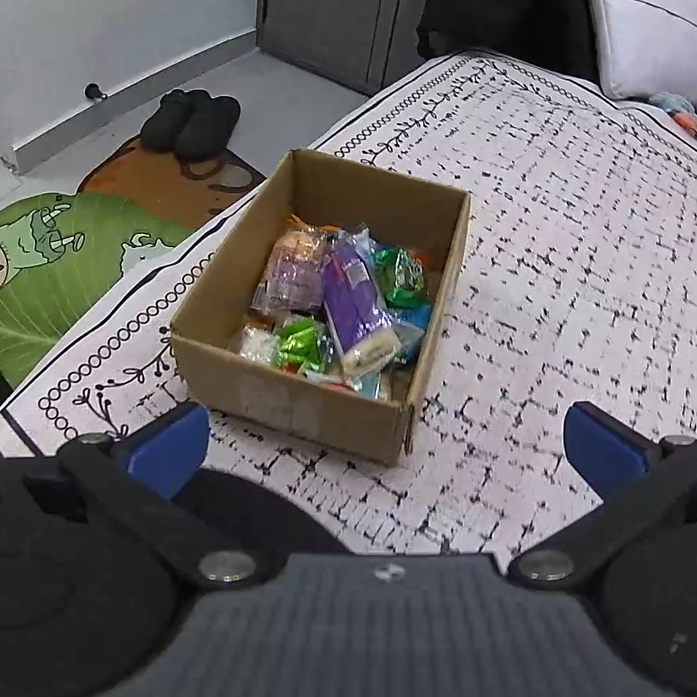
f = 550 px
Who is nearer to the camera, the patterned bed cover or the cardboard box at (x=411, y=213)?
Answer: It looks like the cardboard box is nearer.
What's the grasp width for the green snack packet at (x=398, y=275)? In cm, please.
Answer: Somewhere near 3.9 centimeters.
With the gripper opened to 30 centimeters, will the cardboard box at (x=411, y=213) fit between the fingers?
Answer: Yes
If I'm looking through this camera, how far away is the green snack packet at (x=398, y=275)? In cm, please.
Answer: Looks like 39.9 centimeters.
